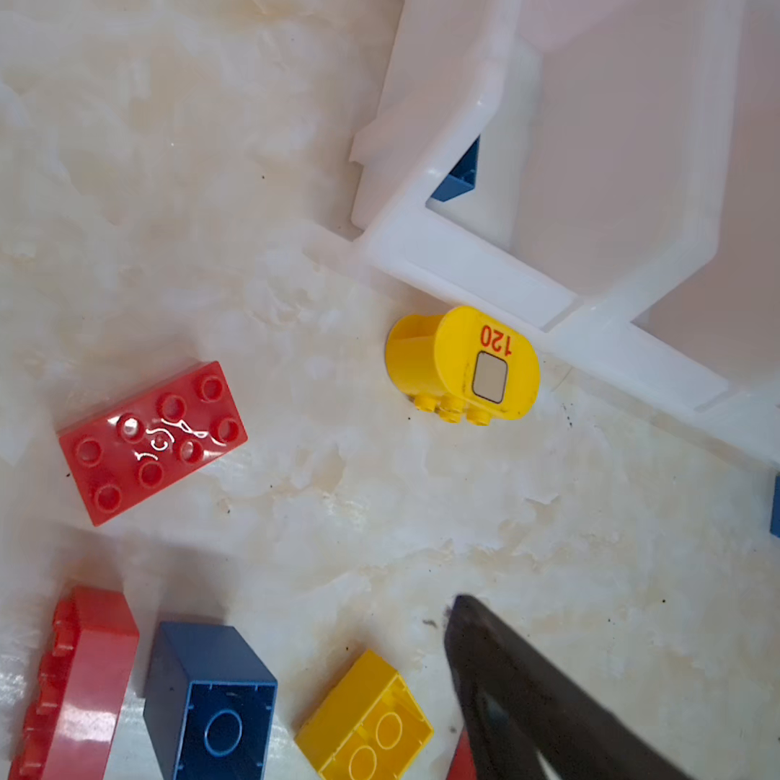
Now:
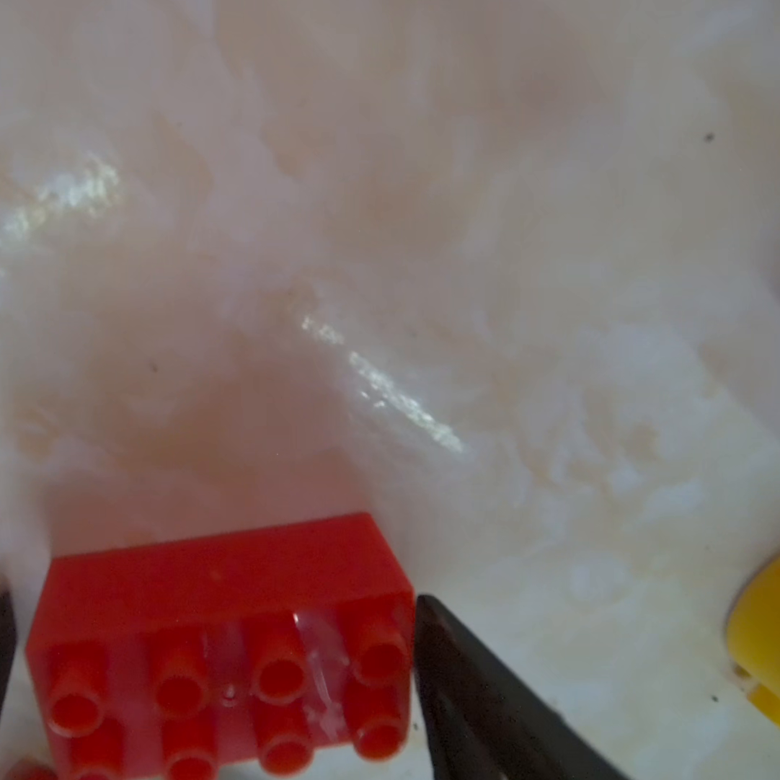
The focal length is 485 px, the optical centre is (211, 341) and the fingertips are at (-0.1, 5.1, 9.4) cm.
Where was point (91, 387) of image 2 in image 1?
[56, 334]
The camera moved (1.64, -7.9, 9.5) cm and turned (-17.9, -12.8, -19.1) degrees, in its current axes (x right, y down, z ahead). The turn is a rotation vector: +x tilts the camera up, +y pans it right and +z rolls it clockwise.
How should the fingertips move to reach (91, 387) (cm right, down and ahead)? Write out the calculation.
Same point in image 1: (56, 334)
Lens distortion: small
Corrected for the turn = (56, 334) rotated by (17.9, 12.8, 19.1) degrees = (198, 148)
Parallax in y = 148 - 387 = -239 px
Pixels from centre = 148 - 341 = -193 px
Depth = (focal length * move down - pixels from centre * move ahead) / parallax = (485 * (-7.9) - (-193) * 9.5) / (-239) = (-3831.5 - (-1833.5)) / (-239) = -1998 / (-239) = 8.4 cm
Right of the camera = (x - centre x) * depth / focal length = (91 - 211) * 8.4 / 485 = -2.1 cm
Down from the camera = (y - centre y) * depth / focal length = (387 - 341) * 8.4 / 485 = 0.8 cm
From the fingertips = (right, down, depth) - fingertips = (-2.1, 0.8, 8.4) - (-0.1, 5.1, 9.4) = (-2.0, -4.3, -1.0) cm
Between the fingers? no
